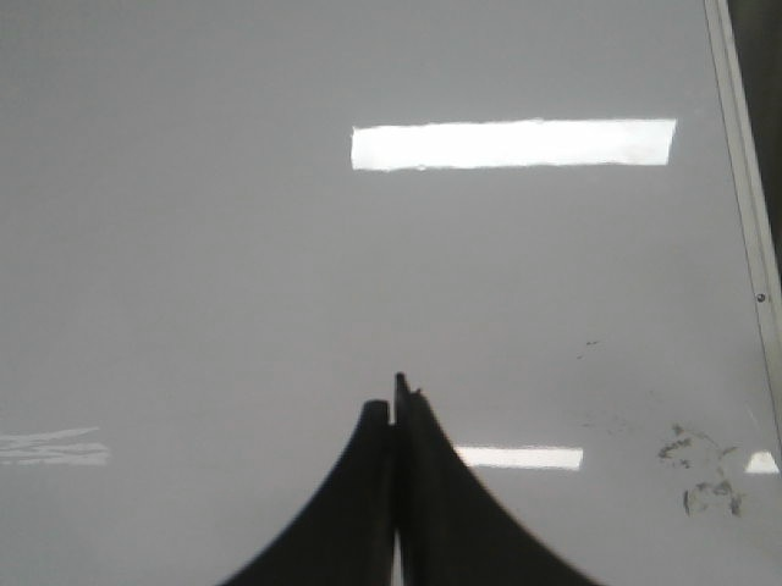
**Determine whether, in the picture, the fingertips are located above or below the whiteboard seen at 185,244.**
The fingertips appear below the whiteboard seen at 185,244 in the picture.

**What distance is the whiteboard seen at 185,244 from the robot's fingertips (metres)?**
0.399 m, roughly.

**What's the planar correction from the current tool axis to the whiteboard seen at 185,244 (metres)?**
Move 0.165 m left and 0.071 m down.

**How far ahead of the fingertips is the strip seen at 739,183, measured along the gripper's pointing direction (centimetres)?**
35.7 cm in the pointing direction.

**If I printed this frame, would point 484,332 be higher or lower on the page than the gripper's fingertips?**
Point 484,332 is higher in the frame.

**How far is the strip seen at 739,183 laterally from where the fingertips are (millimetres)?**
I'd say 259 mm right.

